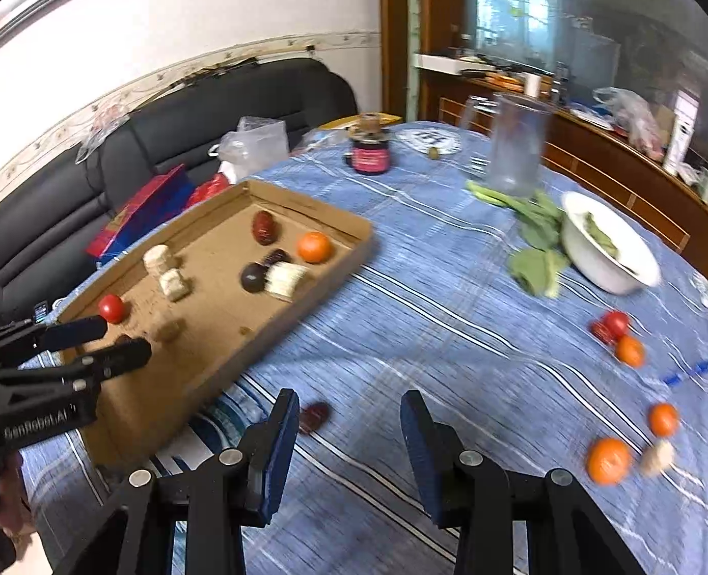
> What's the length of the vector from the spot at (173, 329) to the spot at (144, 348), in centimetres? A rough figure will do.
about 9 cm
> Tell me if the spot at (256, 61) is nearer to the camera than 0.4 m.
no
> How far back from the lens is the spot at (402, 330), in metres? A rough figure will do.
about 0.25 m
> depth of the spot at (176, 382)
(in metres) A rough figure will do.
about 0.21 m
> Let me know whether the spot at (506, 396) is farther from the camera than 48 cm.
no
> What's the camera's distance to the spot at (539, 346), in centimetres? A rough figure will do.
about 23 cm
